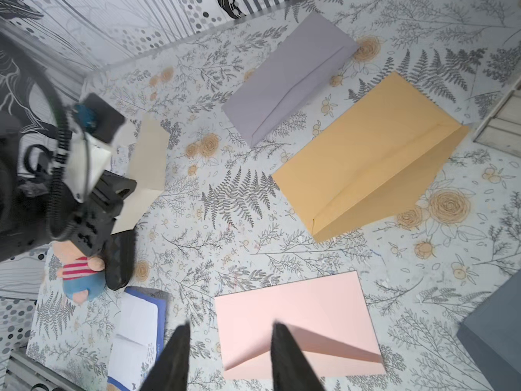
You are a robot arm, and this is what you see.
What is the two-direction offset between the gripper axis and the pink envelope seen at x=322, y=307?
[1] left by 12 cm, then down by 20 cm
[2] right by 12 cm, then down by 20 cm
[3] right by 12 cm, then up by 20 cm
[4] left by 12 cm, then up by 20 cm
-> 2
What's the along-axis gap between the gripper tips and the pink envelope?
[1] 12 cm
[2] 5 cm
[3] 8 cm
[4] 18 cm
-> 4
